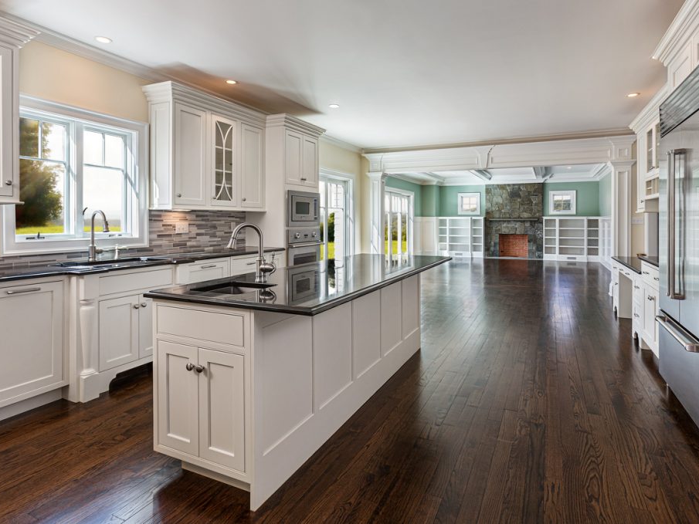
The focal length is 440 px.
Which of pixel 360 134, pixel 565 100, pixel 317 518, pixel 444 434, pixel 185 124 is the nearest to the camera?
pixel 317 518

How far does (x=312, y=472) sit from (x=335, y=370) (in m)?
0.60

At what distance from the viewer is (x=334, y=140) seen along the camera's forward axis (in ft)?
24.8

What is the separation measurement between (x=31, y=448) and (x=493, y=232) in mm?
14655

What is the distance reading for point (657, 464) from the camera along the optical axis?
7.24 ft

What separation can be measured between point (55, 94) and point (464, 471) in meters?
3.87

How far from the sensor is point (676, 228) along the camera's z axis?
8.59 feet

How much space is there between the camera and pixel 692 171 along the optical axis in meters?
2.42

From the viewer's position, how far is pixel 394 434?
2551 mm

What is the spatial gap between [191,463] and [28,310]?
1603 mm

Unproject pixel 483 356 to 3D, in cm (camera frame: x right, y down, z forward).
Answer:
(121, 86, 400)

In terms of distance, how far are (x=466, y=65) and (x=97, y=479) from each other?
4166 millimetres

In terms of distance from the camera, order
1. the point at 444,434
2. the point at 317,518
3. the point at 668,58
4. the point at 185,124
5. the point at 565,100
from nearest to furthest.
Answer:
the point at 317,518 < the point at 444,434 < the point at 668,58 < the point at 185,124 < the point at 565,100

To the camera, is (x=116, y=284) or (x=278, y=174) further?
(x=278, y=174)

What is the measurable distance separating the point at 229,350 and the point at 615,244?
22.3 ft

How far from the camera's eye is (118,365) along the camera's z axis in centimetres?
329

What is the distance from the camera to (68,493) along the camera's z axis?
199cm

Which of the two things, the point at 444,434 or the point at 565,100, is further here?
the point at 565,100

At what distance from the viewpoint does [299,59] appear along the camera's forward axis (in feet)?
13.0

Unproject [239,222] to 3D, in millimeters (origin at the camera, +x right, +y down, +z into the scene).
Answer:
(-1359, -484, 5458)

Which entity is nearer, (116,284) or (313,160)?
(116,284)

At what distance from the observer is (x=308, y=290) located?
2.11 metres

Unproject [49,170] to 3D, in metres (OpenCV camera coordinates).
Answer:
(-2.36, -0.72, 3.49)
